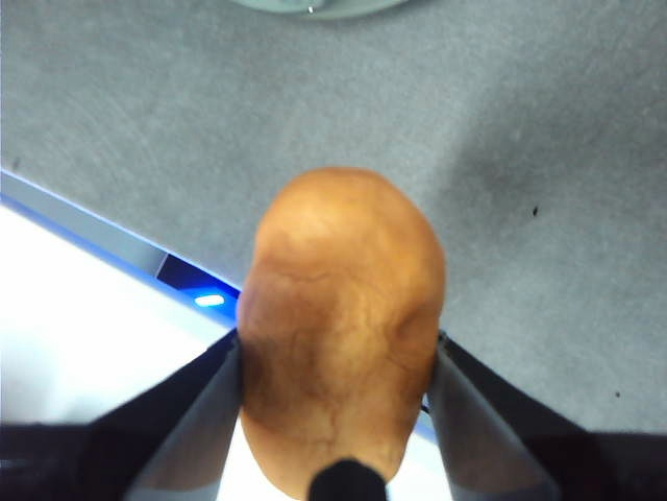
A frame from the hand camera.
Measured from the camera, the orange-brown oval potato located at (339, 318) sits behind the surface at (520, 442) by 1 inch.
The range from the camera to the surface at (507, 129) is 12 inches.
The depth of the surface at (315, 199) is 4 inches.
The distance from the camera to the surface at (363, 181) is 5 inches.
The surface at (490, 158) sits 12 inches from the camera.
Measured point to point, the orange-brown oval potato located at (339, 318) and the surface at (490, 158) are 9 inches apart.
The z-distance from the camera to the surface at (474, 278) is 12 inches.
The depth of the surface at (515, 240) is 12 inches.
